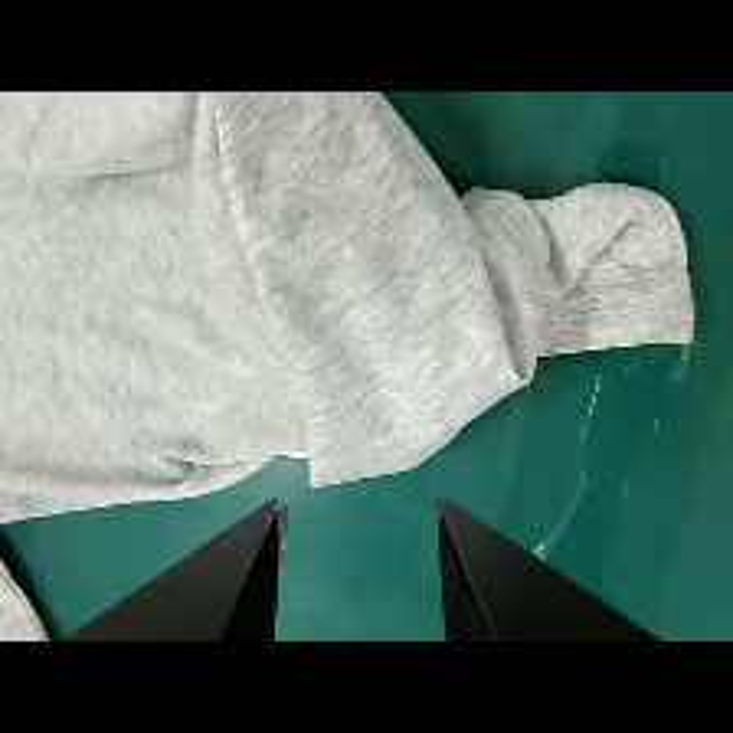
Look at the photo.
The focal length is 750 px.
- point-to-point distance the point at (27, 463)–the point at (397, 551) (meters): 0.188
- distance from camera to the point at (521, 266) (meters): 0.273
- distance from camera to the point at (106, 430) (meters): 0.352
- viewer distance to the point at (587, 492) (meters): 0.289
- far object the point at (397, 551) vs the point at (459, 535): point at (397, 551)
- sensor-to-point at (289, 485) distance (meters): 0.330
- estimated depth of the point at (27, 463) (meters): 0.371
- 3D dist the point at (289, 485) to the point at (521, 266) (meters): 0.135
